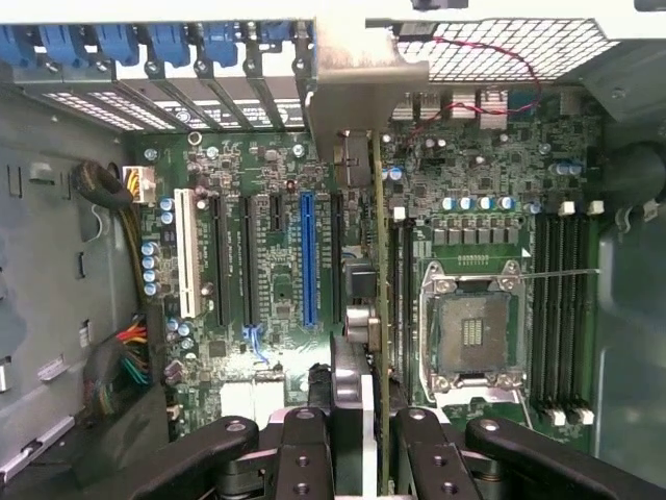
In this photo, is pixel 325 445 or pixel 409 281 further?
pixel 409 281

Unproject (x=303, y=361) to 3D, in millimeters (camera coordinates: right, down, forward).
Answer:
(-21, 76, 292)

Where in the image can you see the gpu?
[379,261]

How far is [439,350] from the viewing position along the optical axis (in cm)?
29.2

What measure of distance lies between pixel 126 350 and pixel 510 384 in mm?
260

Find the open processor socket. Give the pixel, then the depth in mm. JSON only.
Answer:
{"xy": [470, 332], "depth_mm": 293}

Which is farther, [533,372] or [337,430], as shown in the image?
[533,372]

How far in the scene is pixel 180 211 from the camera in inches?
10.60

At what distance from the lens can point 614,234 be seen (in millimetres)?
277

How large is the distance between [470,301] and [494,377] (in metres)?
0.06

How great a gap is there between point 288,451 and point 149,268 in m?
0.22

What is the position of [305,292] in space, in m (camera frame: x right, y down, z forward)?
(-0.019, 0.026, 0.285)

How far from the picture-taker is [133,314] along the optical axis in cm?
27.3

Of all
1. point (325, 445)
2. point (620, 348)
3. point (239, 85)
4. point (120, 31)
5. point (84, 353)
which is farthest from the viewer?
point (620, 348)

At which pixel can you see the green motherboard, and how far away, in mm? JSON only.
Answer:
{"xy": [260, 208], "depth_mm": 282}

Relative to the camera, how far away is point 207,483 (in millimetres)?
90

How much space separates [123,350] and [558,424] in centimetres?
29.2

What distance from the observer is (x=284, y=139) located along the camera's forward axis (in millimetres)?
278

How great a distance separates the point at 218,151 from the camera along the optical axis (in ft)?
0.91

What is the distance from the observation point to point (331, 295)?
28.7 cm
